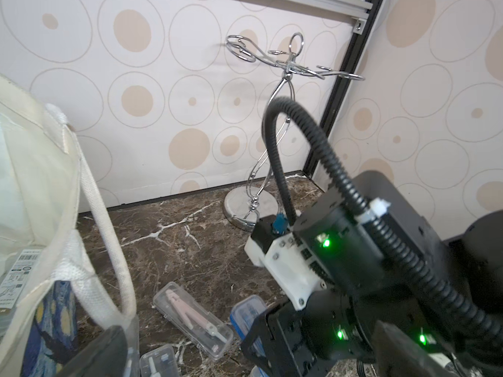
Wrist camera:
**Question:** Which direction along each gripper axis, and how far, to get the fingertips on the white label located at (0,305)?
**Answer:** 11.3 inches left; 5.6 inches down; 5.5 inches forward

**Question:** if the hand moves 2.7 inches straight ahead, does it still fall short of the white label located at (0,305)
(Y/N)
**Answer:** Y

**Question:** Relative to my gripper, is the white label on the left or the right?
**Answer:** Left

